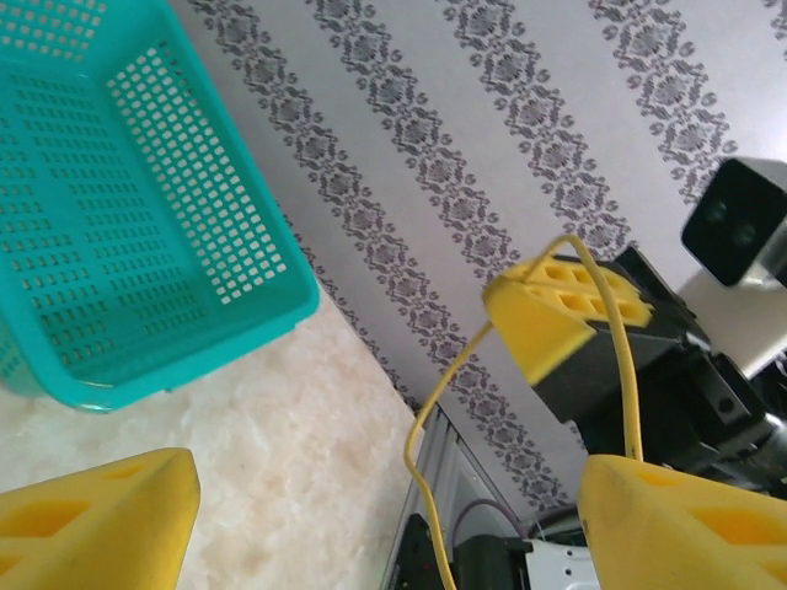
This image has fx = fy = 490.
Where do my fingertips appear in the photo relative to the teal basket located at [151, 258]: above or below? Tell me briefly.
The fingertips appear below the teal basket located at [151, 258] in the photo.

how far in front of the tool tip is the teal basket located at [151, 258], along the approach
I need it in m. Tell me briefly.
0.346 metres ahead.

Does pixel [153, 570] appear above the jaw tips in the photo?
No.

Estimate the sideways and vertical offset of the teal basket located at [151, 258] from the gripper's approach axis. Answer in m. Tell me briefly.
It's 0.220 metres left and 0.090 metres down.

